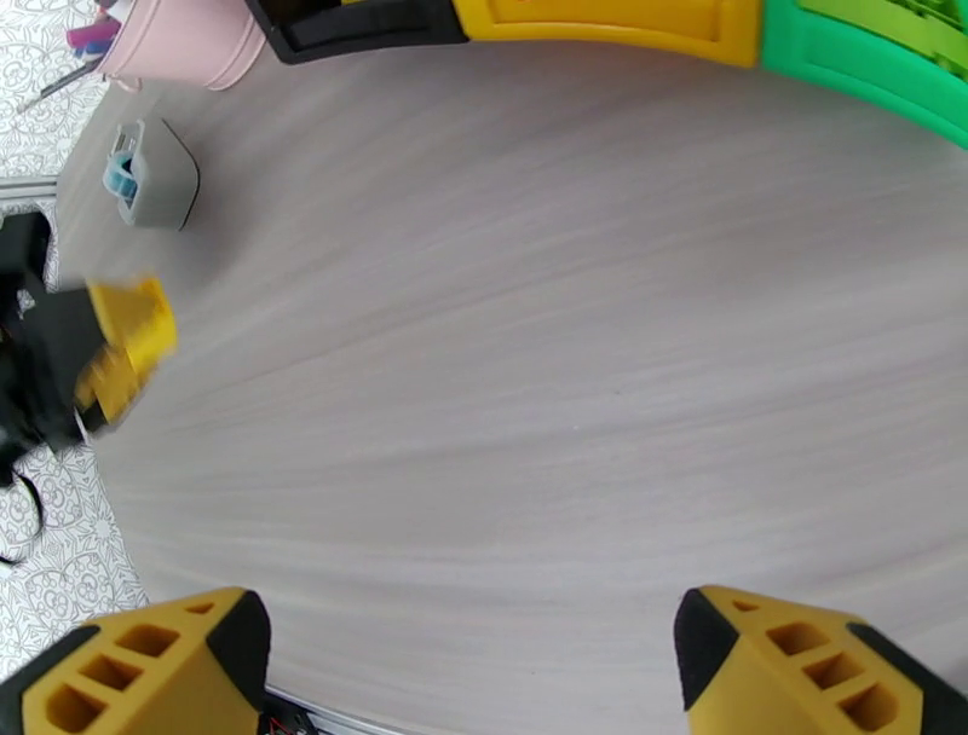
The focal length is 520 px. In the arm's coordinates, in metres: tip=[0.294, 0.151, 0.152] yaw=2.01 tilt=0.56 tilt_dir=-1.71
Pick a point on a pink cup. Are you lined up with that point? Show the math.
Pink cup: pixel (192, 41)
Spot straight below the gripper: (638, 430)
Gap right in the picture ≈ -0.243 m
Gap up in the picture ≈ 0.231 m
Picture right, in the arm's axes = (cos(yaw), sin(yaw)) = (cos(2.01), sin(2.01)) = (-0.425, 0.905)
Picture up, in the arm's axes = (-sin(yaw), cos(yaw)) = (-0.905, -0.425)
Move = gap right × picture right + gap up × picture up = -0.243 × (-0.425, 0.905) + 0.231 × (-0.905, -0.425) = (-0.106, -0.318) m
Target = tip + move = (0.294, 0.151) + (-0.106, -0.318) = (0.188, -0.167) m
Distance to move = √((-0.106)² + (-0.318)²) = 0.335 m
Lined up (within 0.02 m)? 0.335 ≥ 0.02, so no
